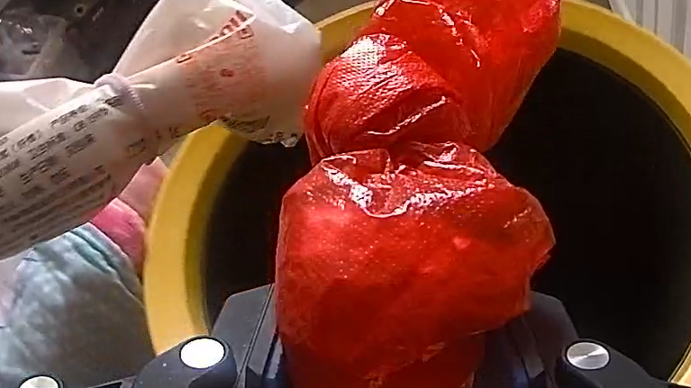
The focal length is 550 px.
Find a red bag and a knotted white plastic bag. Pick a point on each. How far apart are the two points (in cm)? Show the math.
Red bag: at (407, 251), depth: about 8.2 cm
Knotted white plastic bag: at (47, 153), depth: about 13.1 cm
Difference in the image plane: about 9.8 cm
Depth difference = 13.1 - 8.2 = 4.9 cm
Total distance = sqrt(difference in the image plane^2 + depth difference^2) = sqrt(9.8^2 + 4.9^2) = 11.0 cm
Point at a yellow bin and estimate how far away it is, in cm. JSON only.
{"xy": [643, 169], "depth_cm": 26.4}
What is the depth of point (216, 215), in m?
0.26
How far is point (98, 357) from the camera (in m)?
0.19
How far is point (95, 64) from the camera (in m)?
1.34
